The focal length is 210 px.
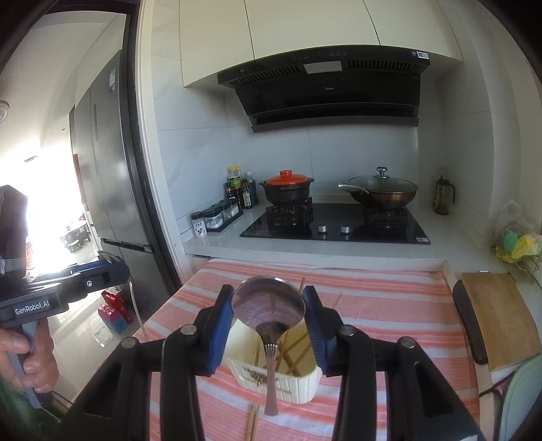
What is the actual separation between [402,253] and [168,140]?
0.98 meters

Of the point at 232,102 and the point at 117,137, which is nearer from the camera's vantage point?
the point at 117,137

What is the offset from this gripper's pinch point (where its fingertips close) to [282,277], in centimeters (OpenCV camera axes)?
(4.7, 10.0, 51.7)

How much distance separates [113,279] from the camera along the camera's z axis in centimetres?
13.2

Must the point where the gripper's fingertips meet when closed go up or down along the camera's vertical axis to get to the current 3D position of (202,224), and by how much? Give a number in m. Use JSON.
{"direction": "up", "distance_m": 0.081}

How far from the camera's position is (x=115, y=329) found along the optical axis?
1300 mm

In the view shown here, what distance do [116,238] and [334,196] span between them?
4.377ft

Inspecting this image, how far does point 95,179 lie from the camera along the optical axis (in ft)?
3.05

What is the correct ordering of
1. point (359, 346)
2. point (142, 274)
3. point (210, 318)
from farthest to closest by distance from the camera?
1. point (142, 274)
2. point (210, 318)
3. point (359, 346)

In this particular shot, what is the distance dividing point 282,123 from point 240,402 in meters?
1.12

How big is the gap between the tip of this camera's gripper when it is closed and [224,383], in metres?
0.35

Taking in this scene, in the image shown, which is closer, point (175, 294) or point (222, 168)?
point (175, 294)

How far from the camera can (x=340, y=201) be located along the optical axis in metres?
1.10

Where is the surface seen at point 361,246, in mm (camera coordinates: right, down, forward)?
(316, 40, 649)

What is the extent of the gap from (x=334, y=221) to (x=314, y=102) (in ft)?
1.86

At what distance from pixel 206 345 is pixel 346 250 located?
2.086 feet

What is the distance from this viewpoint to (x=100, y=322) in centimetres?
145.6

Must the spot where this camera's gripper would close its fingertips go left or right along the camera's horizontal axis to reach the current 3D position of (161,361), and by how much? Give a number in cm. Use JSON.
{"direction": "left", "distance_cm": 4.3}

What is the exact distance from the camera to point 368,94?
0.69 m

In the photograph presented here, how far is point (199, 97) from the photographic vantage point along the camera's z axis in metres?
0.87

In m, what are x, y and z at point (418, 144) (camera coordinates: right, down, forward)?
(0.797, -0.473, 0.807)

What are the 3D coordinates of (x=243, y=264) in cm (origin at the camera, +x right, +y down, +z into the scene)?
(-8.8, 10.9, 74.7)

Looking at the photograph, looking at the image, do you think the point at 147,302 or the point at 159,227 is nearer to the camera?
the point at 159,227

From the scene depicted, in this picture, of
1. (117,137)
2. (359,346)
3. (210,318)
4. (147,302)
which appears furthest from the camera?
(147,302)

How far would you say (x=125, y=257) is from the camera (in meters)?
1.09

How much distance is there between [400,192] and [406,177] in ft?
1.35

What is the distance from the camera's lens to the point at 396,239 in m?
0.64
